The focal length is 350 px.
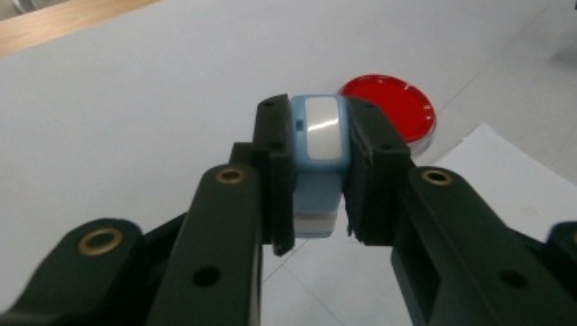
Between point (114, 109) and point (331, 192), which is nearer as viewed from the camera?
point (331, 192)

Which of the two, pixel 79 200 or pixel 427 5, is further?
pixel 427 5

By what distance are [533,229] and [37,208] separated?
315mm

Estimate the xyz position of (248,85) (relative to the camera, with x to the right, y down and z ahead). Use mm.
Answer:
(-34, -65, 292)

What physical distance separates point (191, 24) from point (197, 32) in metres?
0.016

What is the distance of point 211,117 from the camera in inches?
10.47

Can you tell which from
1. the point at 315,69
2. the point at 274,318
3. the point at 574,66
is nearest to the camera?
the point at 274,318

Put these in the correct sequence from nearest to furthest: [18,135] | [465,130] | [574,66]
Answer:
[18,135] < [465,130] < [574,66]

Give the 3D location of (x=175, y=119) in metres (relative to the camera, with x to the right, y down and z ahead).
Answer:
(-0.086, -0.033, 0.262)

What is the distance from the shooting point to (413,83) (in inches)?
12.36

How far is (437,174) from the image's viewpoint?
8.1cm

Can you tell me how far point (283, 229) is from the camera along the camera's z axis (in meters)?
0.093

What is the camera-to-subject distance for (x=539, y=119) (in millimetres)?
299

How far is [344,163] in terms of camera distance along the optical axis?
99mm

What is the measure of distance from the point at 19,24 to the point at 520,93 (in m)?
0.494

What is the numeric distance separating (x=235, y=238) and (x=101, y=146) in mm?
218

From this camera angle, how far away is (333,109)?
0.107m

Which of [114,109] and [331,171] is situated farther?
[114,109]

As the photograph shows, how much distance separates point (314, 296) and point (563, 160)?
0.757ft

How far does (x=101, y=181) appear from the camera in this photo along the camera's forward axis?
224mm

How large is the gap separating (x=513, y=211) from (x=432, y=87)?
0.429ft

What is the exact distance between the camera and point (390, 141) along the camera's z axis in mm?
88

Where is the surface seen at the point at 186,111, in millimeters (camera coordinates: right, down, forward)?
(-79, -40, 268)
